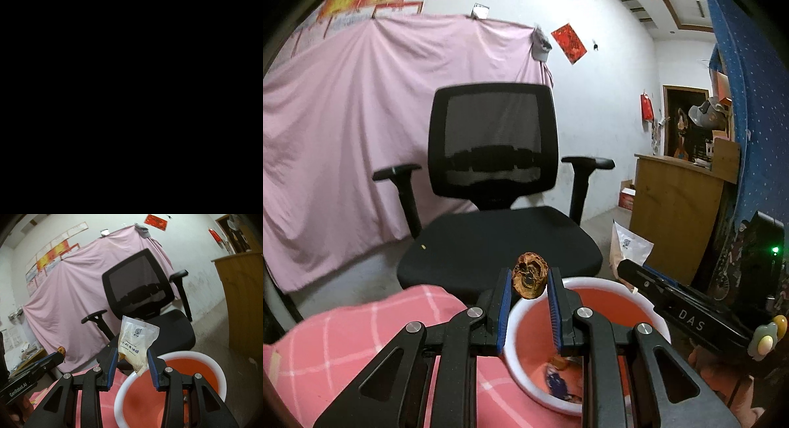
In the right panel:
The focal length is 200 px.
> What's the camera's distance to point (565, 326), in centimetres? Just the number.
7.0
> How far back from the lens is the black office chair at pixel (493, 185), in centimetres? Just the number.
74.3
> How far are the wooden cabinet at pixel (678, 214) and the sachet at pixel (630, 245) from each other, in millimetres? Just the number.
674
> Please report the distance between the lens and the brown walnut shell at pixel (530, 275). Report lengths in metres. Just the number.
0.116
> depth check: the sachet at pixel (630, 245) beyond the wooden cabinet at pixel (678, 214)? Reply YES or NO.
NO
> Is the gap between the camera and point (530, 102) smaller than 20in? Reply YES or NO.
NO
